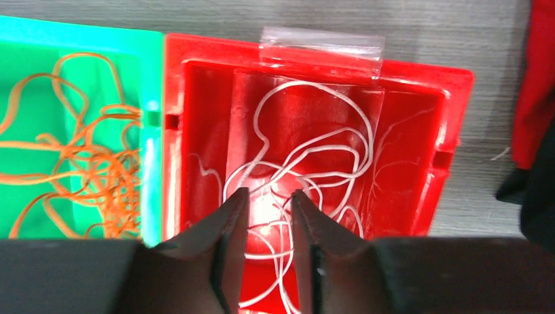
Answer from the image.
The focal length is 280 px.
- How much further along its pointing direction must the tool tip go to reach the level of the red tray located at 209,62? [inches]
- 0.7 inches
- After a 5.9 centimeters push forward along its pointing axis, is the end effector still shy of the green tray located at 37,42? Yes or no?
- no
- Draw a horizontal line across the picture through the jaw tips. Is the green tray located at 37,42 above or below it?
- above
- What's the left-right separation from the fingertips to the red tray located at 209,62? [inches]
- left 0.9 inches
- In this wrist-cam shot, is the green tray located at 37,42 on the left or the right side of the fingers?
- left
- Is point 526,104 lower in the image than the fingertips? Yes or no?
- no
